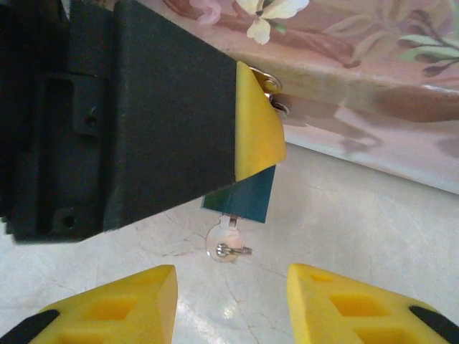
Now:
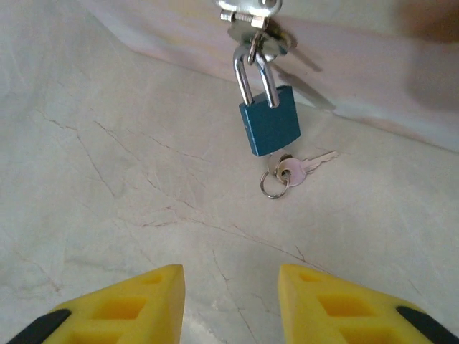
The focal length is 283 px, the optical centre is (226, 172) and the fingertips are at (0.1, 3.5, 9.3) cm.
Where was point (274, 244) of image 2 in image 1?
[277, 271]
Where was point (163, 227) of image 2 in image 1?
[181, 256]
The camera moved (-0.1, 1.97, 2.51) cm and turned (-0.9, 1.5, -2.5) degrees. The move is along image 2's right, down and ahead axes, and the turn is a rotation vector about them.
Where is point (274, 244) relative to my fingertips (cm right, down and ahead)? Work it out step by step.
Same point in image 1: (277, 271)
Lens distortion: small
With the camera's turn undone = (277, 271) rotated by (0.9, -1.5, 2.5) degrees = (265, 268)
Shift in y = 268 - 244 = 24 px
Pixels from centre = 268 - 172 = 96 px
Depth = (focal length * move down - pixels from centre * move ahead) / shift = (283 * 1.97 - 96 * 2.51) / 24 = (557.51 - 240.96) / 24 = 316.55 / 24 = 13.2 cm
Right of the camera = (x - centre x) * depth / focal length = (274 - 226) * 13.2 / 283 = 2.2 cm
Down from the camera = (y - centre y) * depth / focal length = (244 - 172) * 13.2 / 283 = 3.4 cm
From the fingertips = (right, down, depth) - fingertips = (2.2, 3.4, 13.2) - (0.1, 3.5, 9.3) = (2.1, -0.1, 3.9) cm
Between the fingers? no
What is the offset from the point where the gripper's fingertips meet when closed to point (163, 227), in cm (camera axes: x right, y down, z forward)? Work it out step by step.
Same point in image 1: (181, 256)
Lens distortion: small
With the camera's turn undone = (181, 256) rotated by (0.9, -1.5, 2.5) degrees = (170, 249)
Shift in y = 249 - 227 = 22 px
Pixels from centre = 249 - 172 = 77 px
Depth = (focal length * move down - pixels from centre * move ahead) / shift = (283 * 1.97 - 77 * 2.51) / 22 = (557.51 - 193.27) / 22 = 364.24 / 22 = 16.6 cm
Right of the camera = (x - centre x) * depth / focal length = (163 - 226) * 16.6 / 283 = -3.7 cm
Down from the camera = (y - centre y) * depth / focal length = (227 - 172) * 16.6 / 283 = 3.2 cm
From the fingertips = (right, down, depth) - fingertips = (-3.7, 3.2, 16.6) - (0.1, 3.5, 9.3) = (-3.8, -0.3, 7.3) cm
Between the fingers? no
